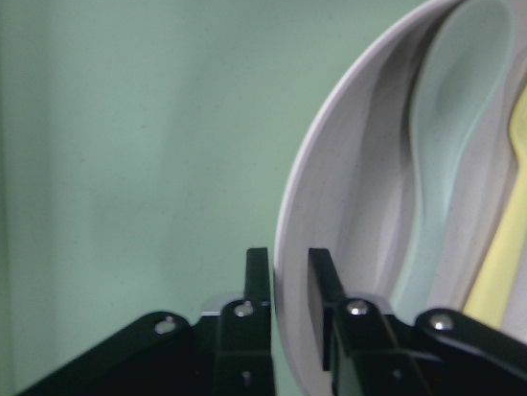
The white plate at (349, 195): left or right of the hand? Right, that's it.
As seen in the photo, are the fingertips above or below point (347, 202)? The fingertips appear below point (347, 202) in the photo.
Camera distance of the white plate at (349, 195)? Roughly 16.6cm from the viewpoint.
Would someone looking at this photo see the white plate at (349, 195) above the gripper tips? Yes.
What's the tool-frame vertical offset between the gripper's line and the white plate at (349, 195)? About 2.7cm up.
